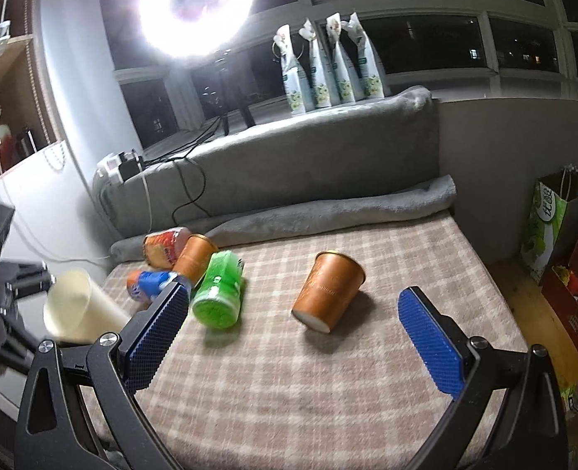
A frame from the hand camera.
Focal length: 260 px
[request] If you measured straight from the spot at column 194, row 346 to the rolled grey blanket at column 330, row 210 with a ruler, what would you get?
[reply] Straight line: 31.9cm.
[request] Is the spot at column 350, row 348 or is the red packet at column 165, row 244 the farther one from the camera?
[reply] The red packet at column 165, row 244 is deeper.
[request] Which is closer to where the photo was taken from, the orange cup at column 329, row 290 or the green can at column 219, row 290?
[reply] The nearer one is the orange cup.
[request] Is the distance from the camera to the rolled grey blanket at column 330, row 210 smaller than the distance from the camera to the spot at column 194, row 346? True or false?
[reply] False
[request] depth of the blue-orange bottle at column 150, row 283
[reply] Somewhere near 38.7cm.
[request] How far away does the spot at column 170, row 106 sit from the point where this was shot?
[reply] The depth is 107.2cm.
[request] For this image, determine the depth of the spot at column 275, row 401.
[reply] Approximately 23.8cm.
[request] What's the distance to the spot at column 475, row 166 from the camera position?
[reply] I'd estimate 39.8cm.
